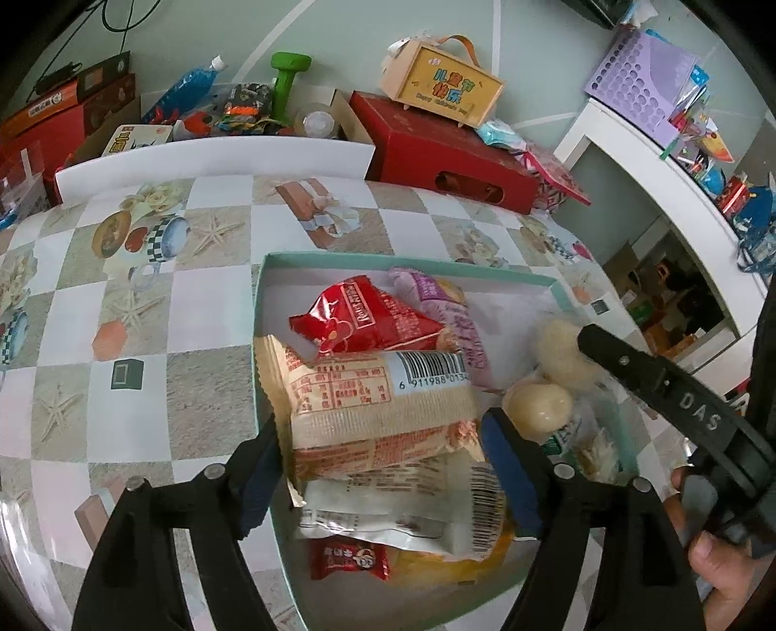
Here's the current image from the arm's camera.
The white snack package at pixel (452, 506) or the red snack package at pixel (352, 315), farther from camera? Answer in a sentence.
The red snack package is farther.
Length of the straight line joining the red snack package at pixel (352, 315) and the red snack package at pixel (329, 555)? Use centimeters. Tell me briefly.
Straight line: 12.2 cm.
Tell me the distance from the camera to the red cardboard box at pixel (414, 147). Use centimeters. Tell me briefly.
Roughly 35.9 cm from the viewpoint.
